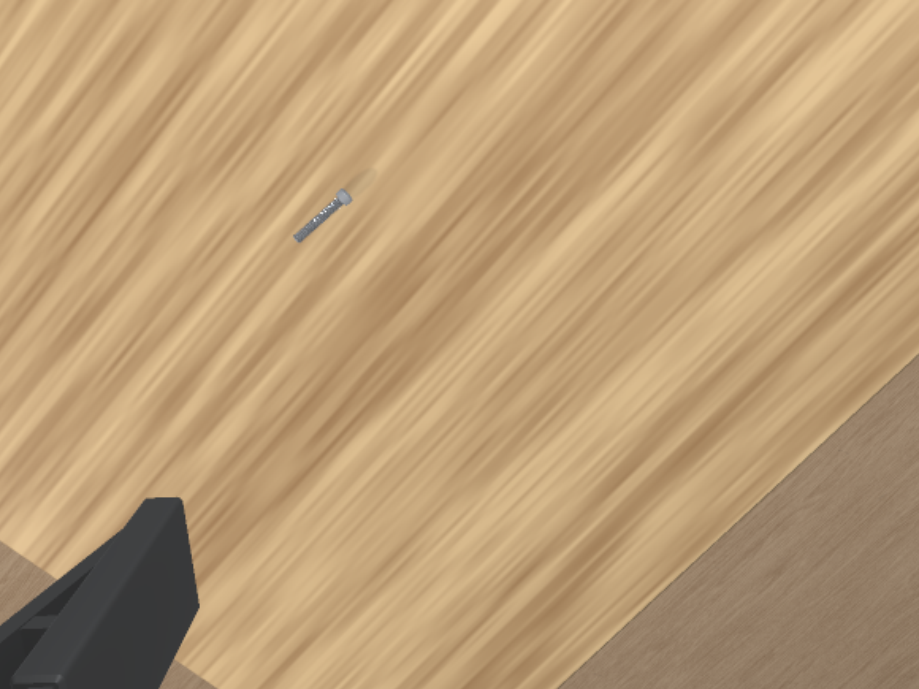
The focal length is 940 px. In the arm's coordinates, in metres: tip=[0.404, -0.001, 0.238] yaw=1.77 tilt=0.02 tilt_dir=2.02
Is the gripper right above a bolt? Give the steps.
Bolt: pixel (324, 214)
Going straight down, the gripper lands at: (494, 221)
Offset right in the image ≈ -0.066 m
Offset up in the image ≈ 0.006 m
Image right, in the arm's axes = (cos(yaw), sin(yaw)) = (cos(1.77), sin(1.77)) = (-0.198, 0.980)
Image up, in the arm's axes = (-sin(yaw), cos(yaw)) = (-0.980, -0.198)
Move = offset right × image right + offset up × image up = -0.066 × (-0.198, 0.980) + 0.006 × (-0.980, -0.198) = (0.007, -0.066) m
Target = tip + move = (0.404, -0.001) + (0.007, -0.066) = (0.411, -0.067) m
Distance to move = √(0.007² + (-0.066)²) = 0.066 m
Lined up (within 0.02 m)? 0.066 ≥ 0.02, so no
